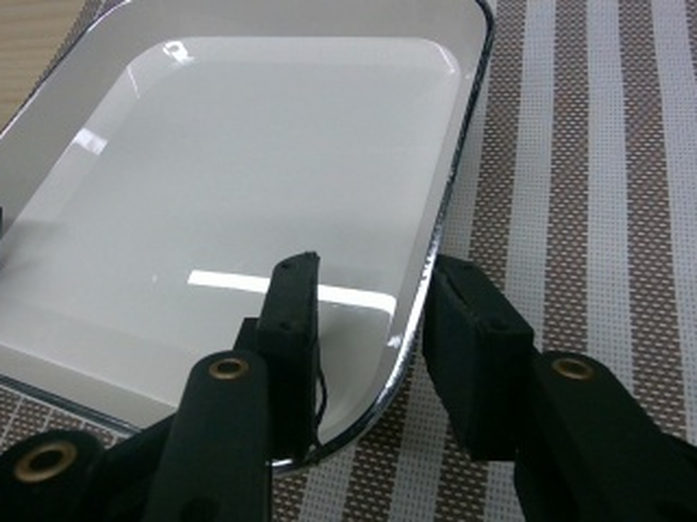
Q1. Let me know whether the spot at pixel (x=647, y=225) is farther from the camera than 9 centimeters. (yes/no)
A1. yes

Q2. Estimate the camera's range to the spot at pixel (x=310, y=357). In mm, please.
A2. 73 millimeters

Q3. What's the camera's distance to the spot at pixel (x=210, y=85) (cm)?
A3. 17.5 centimeters

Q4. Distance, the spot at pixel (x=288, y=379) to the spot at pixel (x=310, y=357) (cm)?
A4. 0.5 centimeters

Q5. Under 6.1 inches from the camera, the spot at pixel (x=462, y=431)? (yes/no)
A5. yes

